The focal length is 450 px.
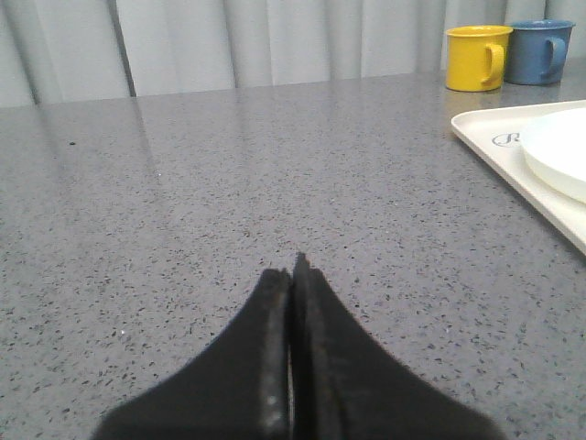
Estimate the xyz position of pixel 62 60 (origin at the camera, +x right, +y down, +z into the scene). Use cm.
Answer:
(-33.4, -20.1, 65.4)

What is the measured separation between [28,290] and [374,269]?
0.20 metres

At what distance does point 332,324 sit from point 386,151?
33.4cm

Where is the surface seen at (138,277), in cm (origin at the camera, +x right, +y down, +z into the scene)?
(-8.9, 4.5, 25.9)

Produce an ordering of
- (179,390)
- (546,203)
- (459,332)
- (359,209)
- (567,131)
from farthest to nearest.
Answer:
(567,131), (359,209), (546,203), (459,332), (179,390)

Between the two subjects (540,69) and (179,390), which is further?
(540,69)

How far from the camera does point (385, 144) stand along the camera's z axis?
16.69 inches

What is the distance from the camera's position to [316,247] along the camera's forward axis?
27.3 centimetres

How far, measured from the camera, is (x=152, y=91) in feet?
2.23

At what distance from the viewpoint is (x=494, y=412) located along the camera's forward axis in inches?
6.51

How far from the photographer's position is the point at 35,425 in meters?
0.17

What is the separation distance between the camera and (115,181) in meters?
0.39

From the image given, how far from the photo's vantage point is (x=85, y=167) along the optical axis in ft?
1.40

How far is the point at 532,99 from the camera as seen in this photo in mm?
516

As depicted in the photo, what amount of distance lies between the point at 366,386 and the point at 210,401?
0.02 meters

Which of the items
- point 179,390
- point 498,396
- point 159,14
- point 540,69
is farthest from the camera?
point 159,14

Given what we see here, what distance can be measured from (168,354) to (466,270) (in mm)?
157

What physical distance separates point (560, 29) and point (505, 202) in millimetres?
342

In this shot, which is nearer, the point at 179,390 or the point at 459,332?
the point at 179,390

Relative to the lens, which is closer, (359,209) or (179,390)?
(179,390)

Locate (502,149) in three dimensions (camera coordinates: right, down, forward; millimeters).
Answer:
(176, -42, 382)

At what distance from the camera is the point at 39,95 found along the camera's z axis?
0.69 meters

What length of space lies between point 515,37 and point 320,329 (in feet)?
1.92
